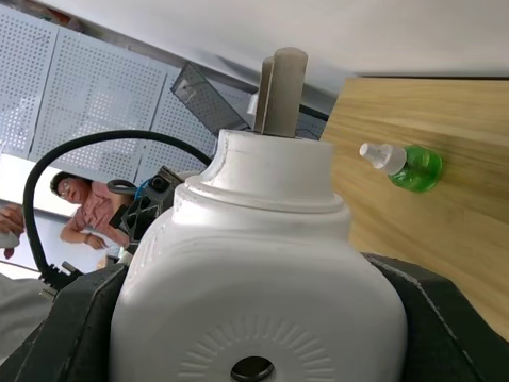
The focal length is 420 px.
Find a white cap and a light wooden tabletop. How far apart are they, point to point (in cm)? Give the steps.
White cap: at (382, 155), depth ≈ 40.8 cm
Light wooden tabletop: at (475, 219), depth ≈ 35.7 cm
Gap in the image plane ≈ 8.7 cm
Depth gap = 40.8 − 35.7 = 5.1 cm
Distance = √(gap in the image plane² + depth gap²) = √(8.7² + 5.1²) = 10.1 cm
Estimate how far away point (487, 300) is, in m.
0.324
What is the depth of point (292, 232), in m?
0.074
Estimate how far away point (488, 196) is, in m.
0.351
